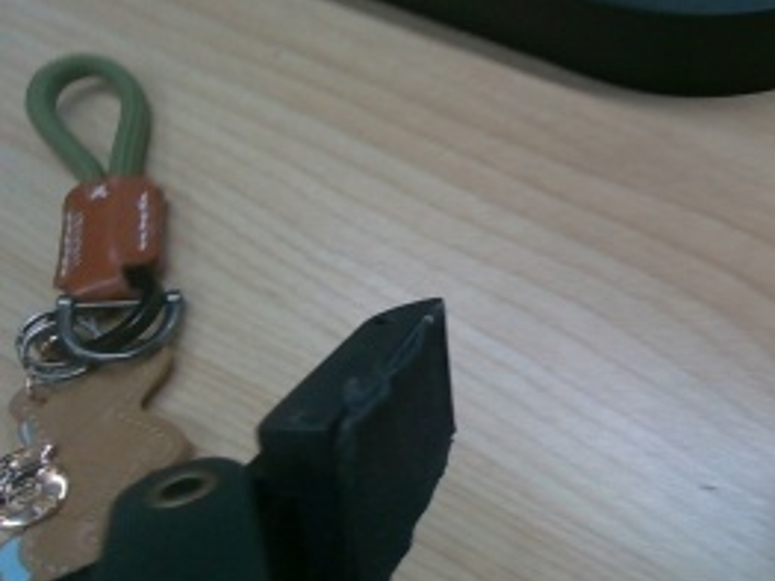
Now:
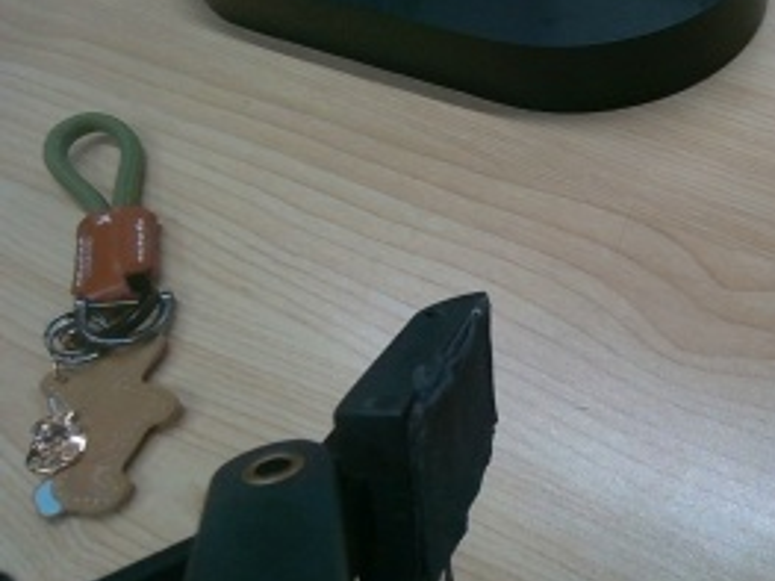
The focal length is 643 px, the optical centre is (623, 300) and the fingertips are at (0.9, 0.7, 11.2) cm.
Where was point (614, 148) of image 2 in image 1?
[729, 145]
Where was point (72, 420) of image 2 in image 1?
[49, 456]
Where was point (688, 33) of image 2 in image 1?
out of view
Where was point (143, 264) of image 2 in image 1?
[145, 253]
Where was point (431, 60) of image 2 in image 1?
[506, 18]
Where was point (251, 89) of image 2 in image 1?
[282, 38]
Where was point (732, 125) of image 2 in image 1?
out of view
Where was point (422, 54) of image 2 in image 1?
[496, 10]
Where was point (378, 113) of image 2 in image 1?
[438, 79]
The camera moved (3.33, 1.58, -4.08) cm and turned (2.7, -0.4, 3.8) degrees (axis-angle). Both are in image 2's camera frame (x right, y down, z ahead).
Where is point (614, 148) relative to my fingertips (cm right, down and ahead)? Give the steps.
Same point in image 1: (729, 145)
Lens distortion: small
Corrected for the turn = (729, 145) rotated by (-2.7, 0.4, -3.8) degrees = (723, 170)
Disparity in x = 723 - 614 = 109 px
Pixels from centre = 723 - 623 = 100 px
Depth = (focal length * move right - pixels from centre * move ahead) / disparity = (643 * 3.33 - 100 * (-4.08)) / 109 = (2141.19 - (-408)) / 109 = 2549.19 / 109 = 23.4 cm
Right of the camera = (x - centre x) * depth / focal length = (614 - 623) * 23.4 / 643 = -0.3 cm
Down from the camera = (y - centre y) * depth / focal length = (148 - 300) * 23.4 / 643 = -5.5 cm
Offset = (right, down, depth) - fingertips = (-0.3, -5.5, 23.4) - (0.9, 0.7, 11.2) = (-1.2, -6.2, 12.2) cm
Would closing now pinch that exact spot? no
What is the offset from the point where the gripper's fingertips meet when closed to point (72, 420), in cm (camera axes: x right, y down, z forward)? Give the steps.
Same point in image 1: (49, 456)
Lens distortion: small
Corrected for the turn = (49, 456) rotated by (-2.7, 0.4, -3.8) degrees = (62, 525)
Disparity in y = 525 - 420 = 105 px
Pixels from centre = 525 - 300 = 225 px
Depth = (focal length * move down - pixels from centre * move ahead) / disparity = (643 * 1.58 - 225 * (-4.08)) / 105 = (1015.94 - (-918)) / 105 = 1933.94 / 105 = 18.4 cm
Right of the camera ≈ -15.9 cm
Down from the camera ≈ 3.5 cm
Offset = (right, down, depth) - fingertips = (-15.9, 3.5, 18.4) - (0.9, 0.7, 11.2) = (-16.8, 2.8, 7.2) cm
Would closing now pinch that exact spot? no
